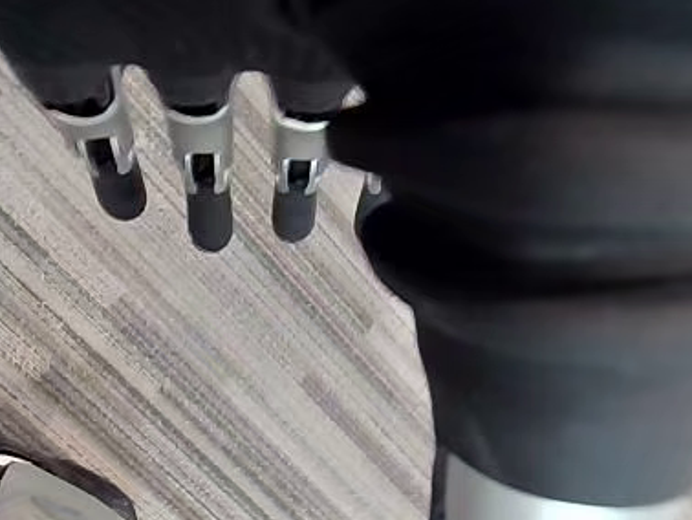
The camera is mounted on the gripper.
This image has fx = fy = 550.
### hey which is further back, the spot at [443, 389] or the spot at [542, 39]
the spot at [443, 389]

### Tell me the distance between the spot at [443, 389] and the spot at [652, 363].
approximately 26mm

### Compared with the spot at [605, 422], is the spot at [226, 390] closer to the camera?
no

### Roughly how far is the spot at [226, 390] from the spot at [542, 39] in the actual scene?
approximately 590mm

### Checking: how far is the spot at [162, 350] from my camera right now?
approximately 572mm

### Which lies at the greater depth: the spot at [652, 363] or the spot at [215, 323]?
the spot at [215, 323]

